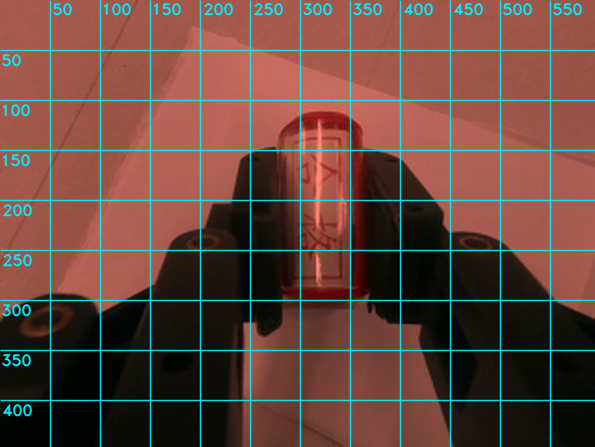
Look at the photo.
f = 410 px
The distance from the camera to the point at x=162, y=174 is 133 mm.
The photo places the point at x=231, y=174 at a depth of 133 mm.
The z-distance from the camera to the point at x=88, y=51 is 145 mm.
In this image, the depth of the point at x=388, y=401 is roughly 122 mm.
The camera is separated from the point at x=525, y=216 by 132 mm.
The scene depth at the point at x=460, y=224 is 131 mm.
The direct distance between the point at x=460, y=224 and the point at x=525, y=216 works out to 22 mm.
